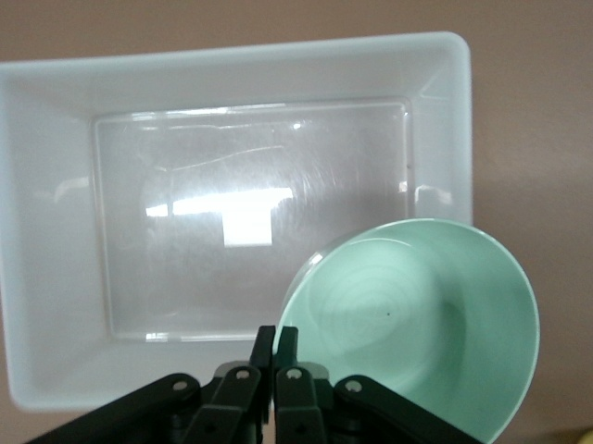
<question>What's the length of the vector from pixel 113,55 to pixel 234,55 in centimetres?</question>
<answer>17.4 cm.</answer>
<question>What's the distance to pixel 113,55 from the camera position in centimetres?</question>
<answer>33.0 cm.</answer>
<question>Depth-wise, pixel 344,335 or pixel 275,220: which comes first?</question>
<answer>Pixel 344,335.</answer>
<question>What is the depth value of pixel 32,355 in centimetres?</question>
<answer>26.6 cm.</answer>
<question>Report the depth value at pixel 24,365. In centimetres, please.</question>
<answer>25.8 cm.</answer>
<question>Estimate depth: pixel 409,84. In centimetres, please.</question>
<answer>28.9 cm.</answer>
